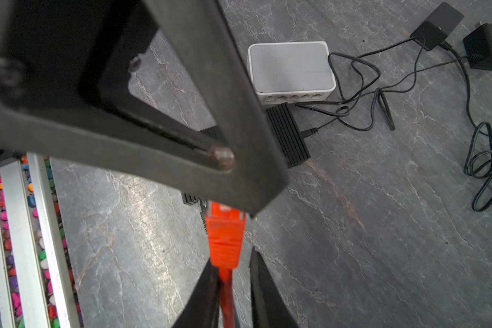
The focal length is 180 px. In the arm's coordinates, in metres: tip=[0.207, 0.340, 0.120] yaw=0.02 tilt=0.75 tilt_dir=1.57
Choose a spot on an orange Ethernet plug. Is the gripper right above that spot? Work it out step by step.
Orange Ethernet plug: at (225, 238)
Going straight down, the gripper lands at: (232, 262)
Offset right in the picture ≈ -0.004 m
Offset up in the picture ≈ 0.015 m
Picture right, in the arm's axes = (cos(yaw), sin(yaw)) = (cos(0.02), sin(0.02)) = (1.000, 0.020)
Picture up, in the arm's axes = (-sin(yaw), cos(yaw)) = (-0.020, 1.000)
Move = offset right × picture right + offset up × picture up = -0.004 × (1.000, 0.020) + 0.015 × (-0.020, 1.000) = (-0.004, 0.015) m
Target = tip + move = (0.207, 0.340) + (-0.004, 0.015) = (0.203, 0.355) m
Distance to move = √((-0.004)² + 0.015²) = 0.016 m
Lined up (within 0.02 m)? 0.016 < 0.02, so yes
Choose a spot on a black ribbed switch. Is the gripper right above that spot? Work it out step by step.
Black ribbed switch: at (287, 133)
Going straight down, the gripper lands at: (232, 262)
Offset right in the picture ≈ 0.062 m
Offset up in the picture ≈ 0.102 m
Picture right, in the arm's axes = (cos(yaw), sin(yaw)) = (cos(0.02), sin(0.02)) = (1.000, 0.020)
Picture up, in the arm's axes = (-sin(yaw), cos(yaw)) = (-0.020, 1.000)
Move = offset right × picture right + offset up × picture up = 0.062 × (1.000, 0.020) + 0.102 × (-0.020, 1.000) = (0.060, 0.103) m
Target = tip + move = (0.207, 0.340) + (0.060, 0.103) = (0.267, 0.443) m
Distance to move = √(0.060² + 0.103²) = 0.119 m
Lined up (within 0.02 m)? 0.119 ≥ 0.02, so no
